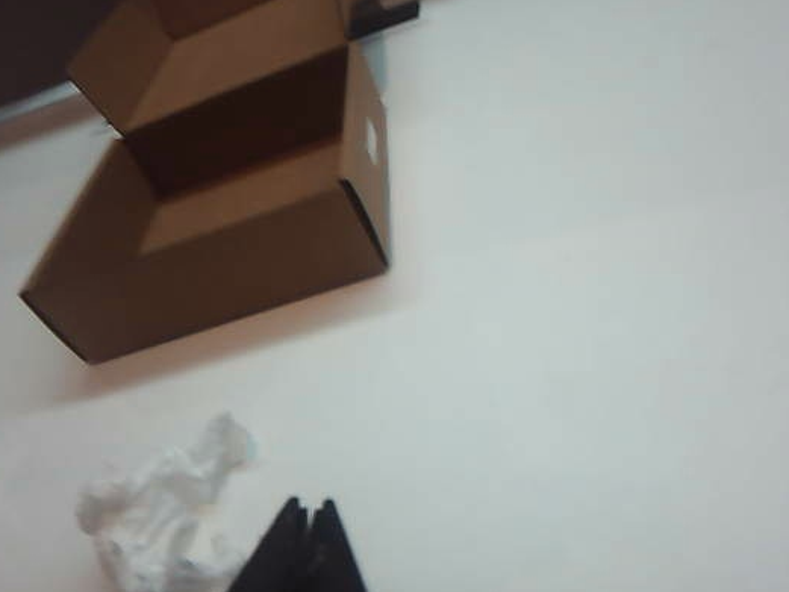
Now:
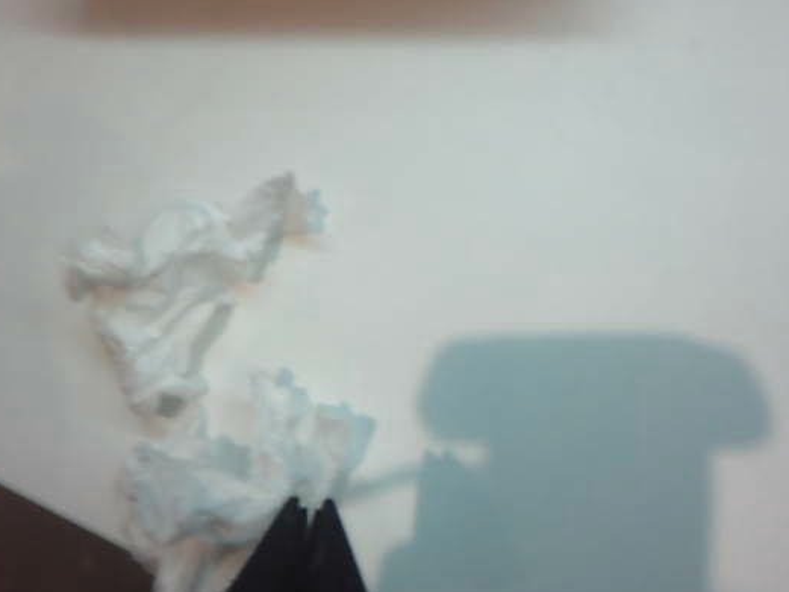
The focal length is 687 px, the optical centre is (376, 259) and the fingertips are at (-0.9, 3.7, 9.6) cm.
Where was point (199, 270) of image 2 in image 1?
[172, 491]
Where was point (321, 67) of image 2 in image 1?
[245, 367]
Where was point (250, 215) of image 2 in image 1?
[204, 444]
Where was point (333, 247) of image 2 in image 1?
[265, 462]
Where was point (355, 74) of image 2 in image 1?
[266, 365]
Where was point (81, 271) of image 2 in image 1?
[91, 496]
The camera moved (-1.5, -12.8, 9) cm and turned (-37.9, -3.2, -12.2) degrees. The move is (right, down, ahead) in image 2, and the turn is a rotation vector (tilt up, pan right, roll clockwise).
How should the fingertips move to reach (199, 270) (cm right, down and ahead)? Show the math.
Same point in image 1: (172, 491)
Lens distortion: small
Without the rotation = (172, 491) rotated by (37.9, 3.2, 12.2) degrees = (216, -23)
Parallax in y = -23 - 270 = -293 px
Pixels from centre = -23 - 259 = -282 px
Depth = (focal length * move down - pixels from centre * move ahead) / parallax = (687 * (-12.8) - (-282) * 9) / (-293) = (-8793.6 - (-2538)) / (-293) = -6255.6 / (-293) = 21.4 cm
Right of the camera = (x - centre x) * depth / focal length = (199 - 376) * 21.4 / 687 = -5.5 cm
Down from the camera = (y - centre y) * depth / focal length = (270 - 259) * 21.4 / 687 = 0.3 cm
Offset = (right, down, depth) - fingertips = (-5.5, 0.3, 21.4) - (-0.9, 3.7, 9.6) = (-4.6, -3.4, 11.8) cm
If I closed now, would that point be between the fingertips? no
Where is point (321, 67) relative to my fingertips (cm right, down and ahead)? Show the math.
Same point in image 1: (245, 367)
Lens distortion: small
Without the rotation = (245, 367) rotated by (37.9, 3.2, 12.2) degrees = (302, -149)
Parallax in y = -149 - 67 = -216 px
Pixels from centre = -149 - 259 = -408 px
Depth = (focal length * move down - pixels from centre * move ahead) / parallax = (687 * (-12.8) - (-408) * 9) / (-216) = (-8793.6 - (-3672)) / (-216) = -5121.6 / (-216) = 23.7 cm
Right of the camera = (x - centre x) * depth / focal length = (321 - 376) * 23.7 / 687 = -1.9 cm
Down from the camera = (y - centre y) * depth / focal length = (67 - 259) * 23.7 / 687 = -6.6 cm
Offset = (right, down, depth) - fingertips = (-1.9, -6.6, 23.7) - (-0.9, 3.7, 9.6) = (-1.0, -10.3, 14.1) cm
If I closed now, would that point be between the fingertips? no
